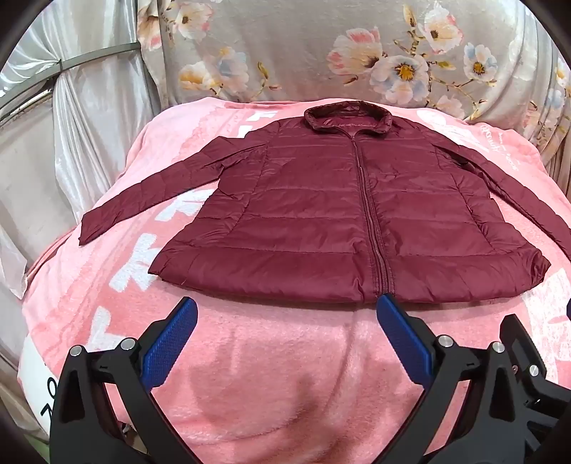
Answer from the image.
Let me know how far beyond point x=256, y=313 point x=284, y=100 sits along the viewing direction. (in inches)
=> 19.0
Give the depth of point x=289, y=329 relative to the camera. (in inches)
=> 7.5
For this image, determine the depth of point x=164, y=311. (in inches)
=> 8.4
